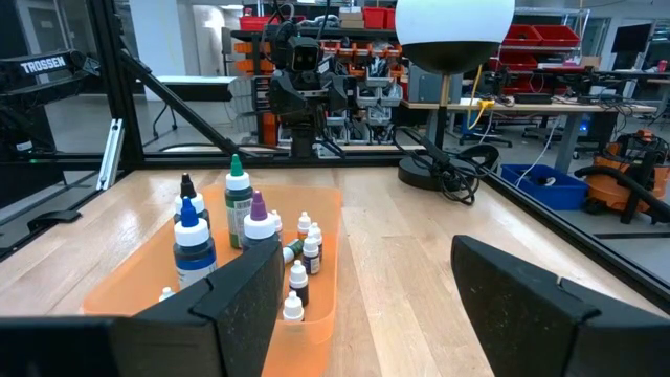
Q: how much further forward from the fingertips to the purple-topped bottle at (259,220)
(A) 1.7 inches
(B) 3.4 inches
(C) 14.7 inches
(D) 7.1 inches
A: (D)
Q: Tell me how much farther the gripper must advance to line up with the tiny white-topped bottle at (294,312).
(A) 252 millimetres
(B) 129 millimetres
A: (B)
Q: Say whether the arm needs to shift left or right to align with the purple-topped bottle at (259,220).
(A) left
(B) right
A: (A)
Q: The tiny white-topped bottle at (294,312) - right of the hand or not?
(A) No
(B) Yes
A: (A)
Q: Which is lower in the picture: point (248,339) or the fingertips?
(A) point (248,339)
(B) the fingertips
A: (A)
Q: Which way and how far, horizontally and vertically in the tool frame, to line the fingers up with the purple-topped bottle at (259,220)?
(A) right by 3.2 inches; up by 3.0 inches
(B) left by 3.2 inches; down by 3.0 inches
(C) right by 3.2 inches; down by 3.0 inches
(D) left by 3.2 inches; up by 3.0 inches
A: (B)
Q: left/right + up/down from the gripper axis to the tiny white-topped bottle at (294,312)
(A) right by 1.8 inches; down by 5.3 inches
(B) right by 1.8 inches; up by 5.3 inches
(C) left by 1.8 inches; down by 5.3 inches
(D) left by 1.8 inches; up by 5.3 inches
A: (C)
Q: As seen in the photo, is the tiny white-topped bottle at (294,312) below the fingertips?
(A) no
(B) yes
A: (B)
